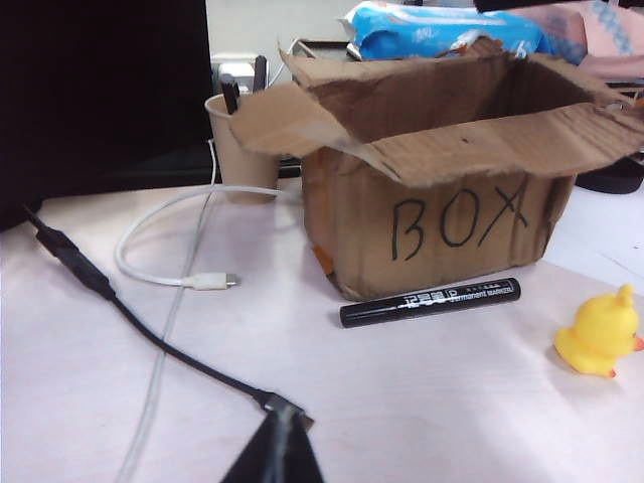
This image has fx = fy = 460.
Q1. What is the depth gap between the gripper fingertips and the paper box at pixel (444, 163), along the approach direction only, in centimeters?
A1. 16.5 centimeters

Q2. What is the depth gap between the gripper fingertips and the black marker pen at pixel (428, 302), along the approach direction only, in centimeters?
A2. 19.7 centimeters

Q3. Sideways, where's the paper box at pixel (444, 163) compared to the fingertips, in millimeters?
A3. right by 67 millimeters

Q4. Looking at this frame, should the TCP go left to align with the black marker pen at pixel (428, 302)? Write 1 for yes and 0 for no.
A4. 0

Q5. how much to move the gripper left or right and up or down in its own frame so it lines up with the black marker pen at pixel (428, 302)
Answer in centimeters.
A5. right by 7.6 centimeters, then down by 11.3 centimeters

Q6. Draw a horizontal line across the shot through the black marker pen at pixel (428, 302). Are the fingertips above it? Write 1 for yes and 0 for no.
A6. 0

